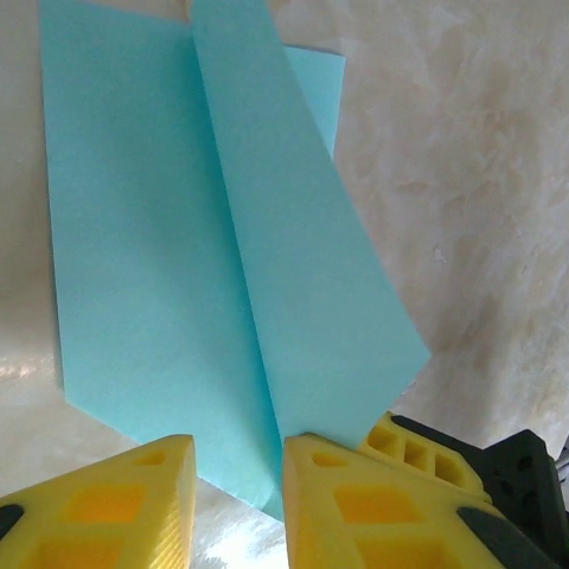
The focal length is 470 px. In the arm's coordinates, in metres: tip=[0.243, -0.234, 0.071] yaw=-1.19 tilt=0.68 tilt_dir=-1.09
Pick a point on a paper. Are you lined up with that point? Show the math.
Paper: at (162, 356)
Going straight down, the gripper lands at: (113, 346)
Offset right in the picture ≈ 0.016 m
Offset up in the picture ≈ -0.009 m
Picture right, in the arm's axes = (cos(yaw), sin(yaw)) = (cos(-1.19), sin(-1.19)) = (0.372, -0.928)
Picture up, in the arm's axes = (-sin(yaw), cos(yaw)) = (0.928, 0.372)
Move = offset right × picture right + offset up × picture up = 0.016 × (0.372, -0.928) + (-0.009) × (0.928, 0.372) = (-0.002, -0.018) m
New position = tip + move = (0.243, -0.234) + (-0.002, -0.018) = (0.241, -0.252) m
Length of the move = √((-0.002)² + (-0.018)²) = 0.018 m
Lined up (within 0.02 m)? 0.018 < 0.02, so yes
